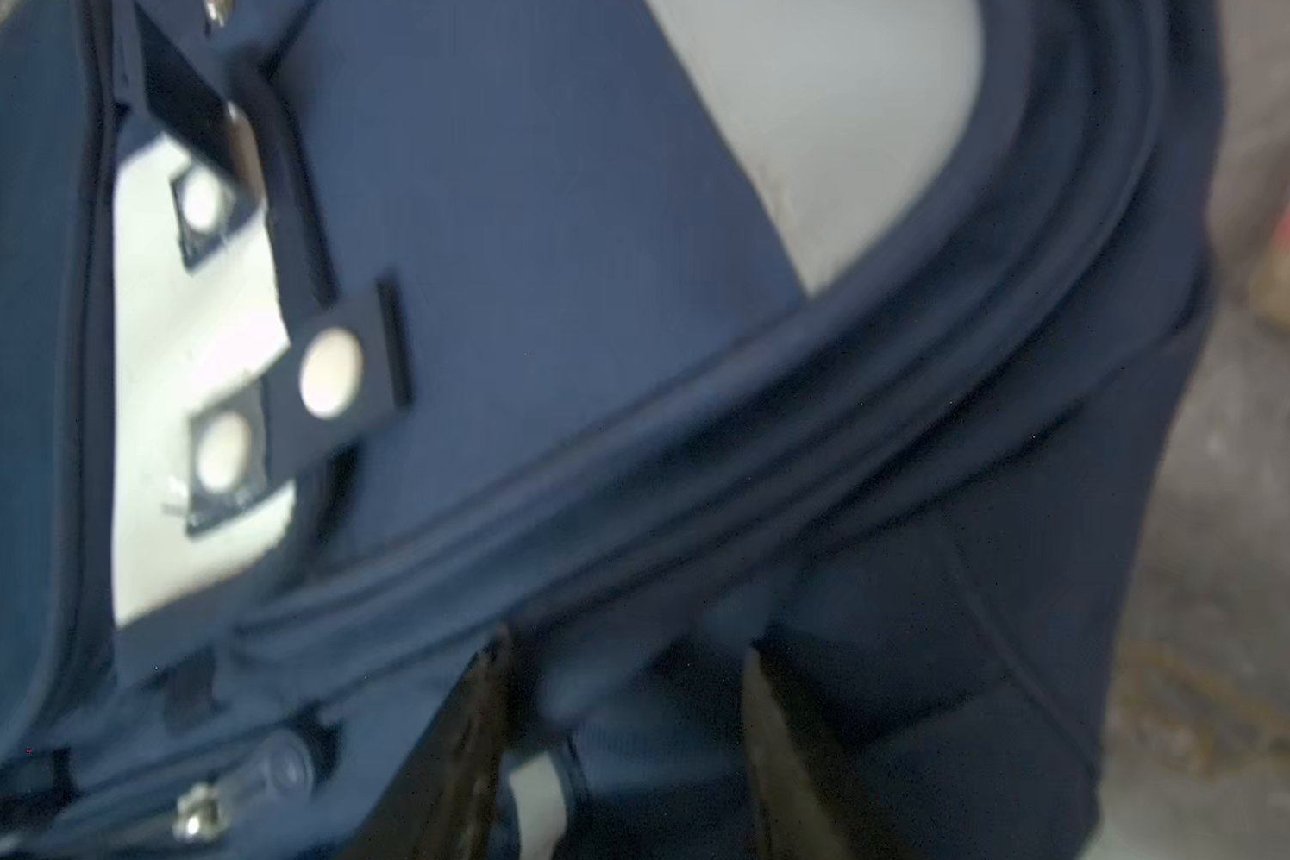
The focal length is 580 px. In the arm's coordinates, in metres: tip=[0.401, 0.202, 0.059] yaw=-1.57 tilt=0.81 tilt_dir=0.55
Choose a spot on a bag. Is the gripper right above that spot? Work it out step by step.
Bag: pixel (566, 243)
Going straight down, the gripper lands at: (614, 675)
Gap right in the picture ≈ 0.003 m
Gap up in the picture ≈ 0.063 m
Picture right, in the arm's axes = (cos(yaw), sin(yaw)) = (cos(-1.57), sin(-1.57)) = (0.001, -1.000)
Picture up, in the arm's axes = (-sin(yaw), cos(yaw)) = (1.000, 0.001)
Move = gap right × picture right + gap up × picture up = 0.003 × (0.001, -1.000) + 0.063 × (1.000, 0.001) = (0.063, -0.003) m
Goal = tip + move = (0.401, 0.202) + (0.063, -0.003) = (0.464, 0.199) m
Length of the move = √(0.063² + (-0.003)²) = 0.063 m
Lined up (within 0.02 m)? 0.063 ≥ 0.02, so no
